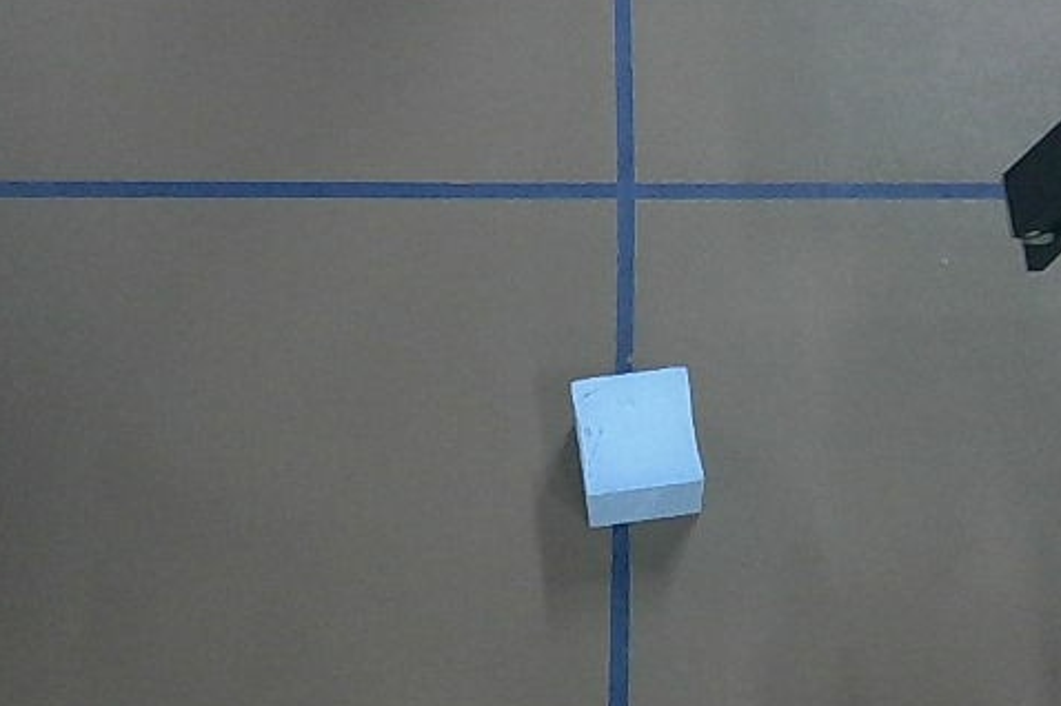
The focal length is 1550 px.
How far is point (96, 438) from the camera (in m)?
0.85
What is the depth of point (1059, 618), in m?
0.82
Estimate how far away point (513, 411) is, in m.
0.85
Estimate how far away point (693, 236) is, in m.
0.89
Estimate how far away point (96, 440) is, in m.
0.84
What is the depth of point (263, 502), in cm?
83.0
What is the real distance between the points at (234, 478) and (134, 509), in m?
0.05
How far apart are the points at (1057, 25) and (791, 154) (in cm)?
18.7
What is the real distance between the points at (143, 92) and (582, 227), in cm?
27.9
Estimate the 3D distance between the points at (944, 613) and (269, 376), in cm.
38.8
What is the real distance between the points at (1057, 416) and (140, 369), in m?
0.51
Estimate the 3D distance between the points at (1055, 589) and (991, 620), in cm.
3.9
